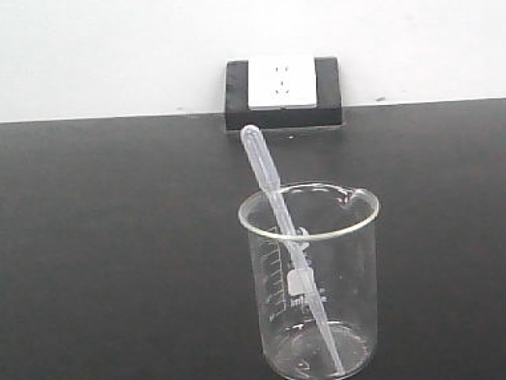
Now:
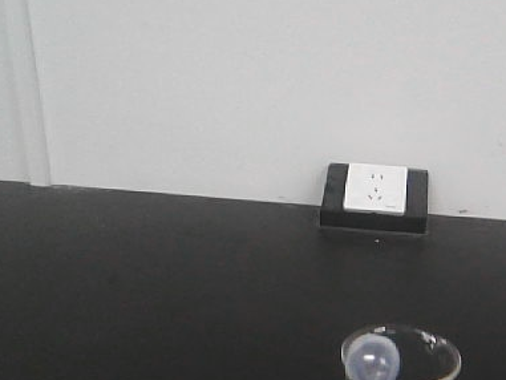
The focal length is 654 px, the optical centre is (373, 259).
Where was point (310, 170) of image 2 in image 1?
[206, 73]
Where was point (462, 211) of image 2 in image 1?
[379, 99]
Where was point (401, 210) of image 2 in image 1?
[313, 102]
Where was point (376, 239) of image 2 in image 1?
[290, 136]
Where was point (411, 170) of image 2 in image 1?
[318, 59]
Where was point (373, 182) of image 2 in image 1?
[278, 75]
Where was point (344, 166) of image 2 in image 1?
[244, 63]
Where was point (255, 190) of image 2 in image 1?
[149, 104]
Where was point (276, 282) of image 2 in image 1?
[182, 189]
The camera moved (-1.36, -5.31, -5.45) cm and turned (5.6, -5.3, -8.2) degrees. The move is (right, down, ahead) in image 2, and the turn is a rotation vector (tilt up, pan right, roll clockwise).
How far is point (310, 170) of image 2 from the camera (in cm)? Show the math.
Same point in image 1: (206, 73)
Lens distortion: small
Without the rotation = (206, 73) rotated by (-5.6, 5.3, 8.2) degrees = (295, 126)
Disparity in y = 126 − 170 = -44 px
Pixels from centre = 126 − 259 = -133 px
Depth = (focal length × move down − pixels from centre × move ahead) ÷ disparity = (654 × (-5.31) − (-133) × (-5.45)) ÷ (-44) = (-3472.74 − 724.85) ÷ (-44) = -4197.59 ÷ (-44) = 95.4 cm
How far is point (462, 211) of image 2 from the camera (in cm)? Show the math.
Same point in image 1: (379, 99)
Lens distortion: small
Without the rotation = (379, 99) rotated by (-5.6, 5.3, 8.2) degrees = (457, 171)
Disparity in y = 171 − 211 = -40 px
Pixels from centre = 171 − 259 = -88 px
Depth = (focal length × move down − pixels from centre × move ahead) ÷ disparity = (654 × (-5.31) − (-88) × (-5.45)) ÷ (-40) = (-3472.74 − 479.6) ÷ (-40) = -3952.34 ÷ (-40) = 98.8 cm
